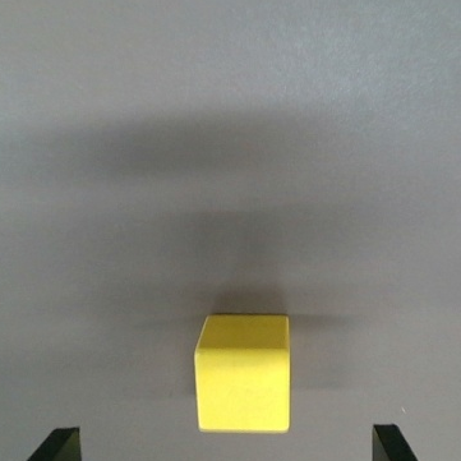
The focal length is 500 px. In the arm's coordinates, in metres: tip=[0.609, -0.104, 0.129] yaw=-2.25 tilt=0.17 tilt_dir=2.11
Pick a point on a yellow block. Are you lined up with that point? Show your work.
Yellow block: at (244, 349)
Where the gripper would land: (253, 291)
Error right in the picture ≈ -0.002 m
Error up in the picture ≈ -0.016 m
Picture right, in the arm's axes = (cos(yaw), sin(yaw)) = (cos(-2.25), sin(-2.25)) = (-0.628, -0.778)
Picture up, in the arm's axes = (-sin(yaw), cos(yaw)) = (0.778, -0.628)
Move = error right × picture right + error up × picture up = -0.002 × (-0.628, -0.778) + (-0.016) × (0.778, -0.628) = (-0.011, 0.012) m
Target = tip + move = (0.609, -0.104) + (-0.011, 0.012) = (0.598, -0.092) m
Length of the move = √((-0.011)² + 0.012²) = 0.016 m
Lined up (within 0.02 m)? 0.016 < 0.02, so yes
